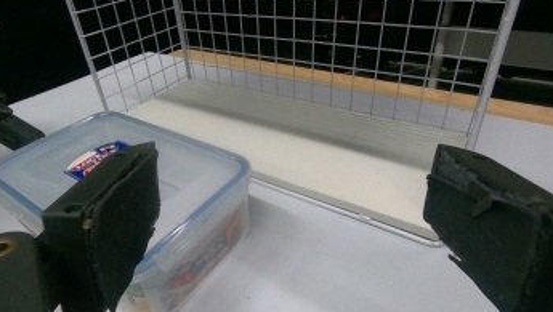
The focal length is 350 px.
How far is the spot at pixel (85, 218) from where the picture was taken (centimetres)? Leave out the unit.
6.3
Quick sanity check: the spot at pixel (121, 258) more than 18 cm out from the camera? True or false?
False.
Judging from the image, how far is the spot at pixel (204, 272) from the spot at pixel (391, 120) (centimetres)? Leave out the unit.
27.4
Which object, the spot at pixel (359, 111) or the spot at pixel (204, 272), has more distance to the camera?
spot at pixel (359, 111)
